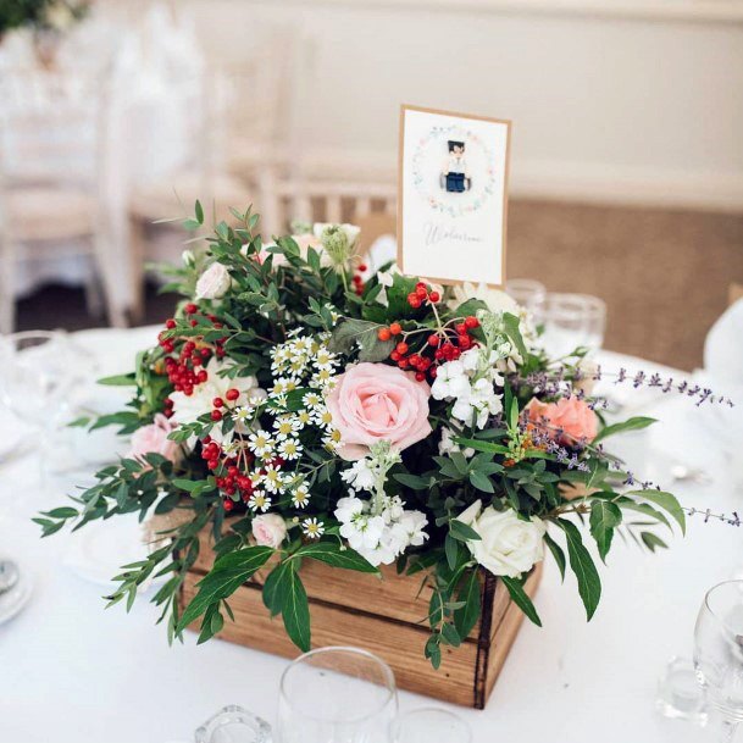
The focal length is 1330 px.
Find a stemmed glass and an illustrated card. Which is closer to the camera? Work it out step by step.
Stemmed glass: at (574, 322), depth ~ 150.0 cm
Illustrated card: at (453, 197), depth ~ 108.0 cm
Compare the depths: 108.0 < 150.0
Closer: illustrated card
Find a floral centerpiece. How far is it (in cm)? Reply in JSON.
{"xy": [359, 438], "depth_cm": 93.4}
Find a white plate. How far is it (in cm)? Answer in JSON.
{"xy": [107, 549], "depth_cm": 117.3}
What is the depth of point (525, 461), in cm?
97.8
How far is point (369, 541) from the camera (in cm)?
92.5
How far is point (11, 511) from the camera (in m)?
1.238
